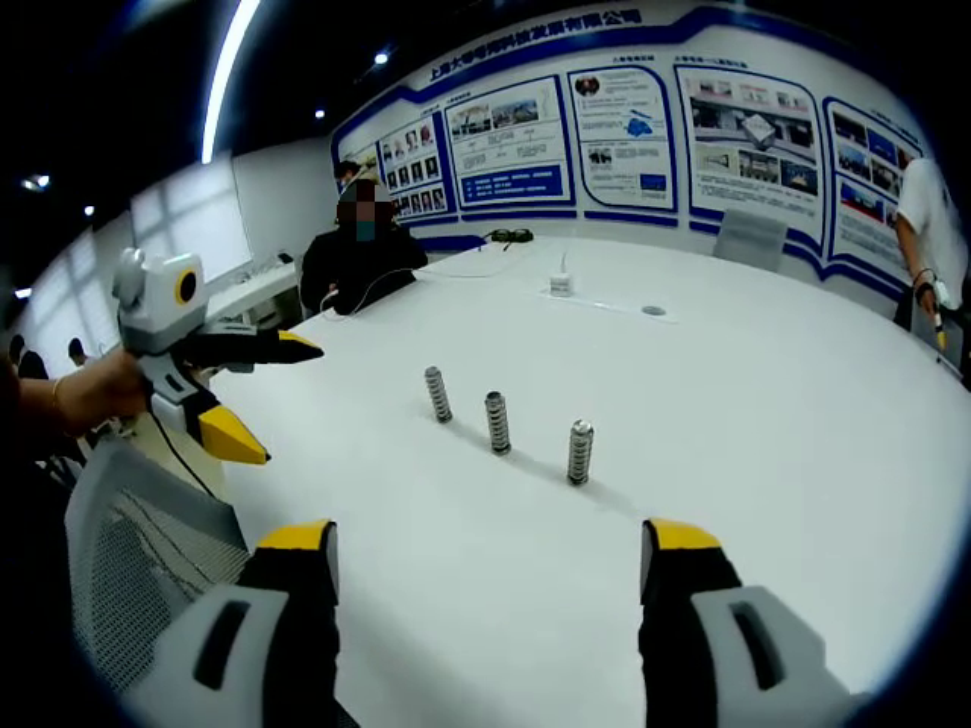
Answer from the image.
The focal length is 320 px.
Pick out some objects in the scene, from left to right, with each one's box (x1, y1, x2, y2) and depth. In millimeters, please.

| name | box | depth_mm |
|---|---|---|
| metal spring | [425, 367, 452, 423] | 287 |
| black glasses | [484, 229, 534, 243] | 1109 |
| metal spring | [486, 391, 511, 455] | 241 |
| white plug adapter | [549, 271, 573, 297] | 541 |
| metal spring | [567, 420, 595, 485] | 201 |

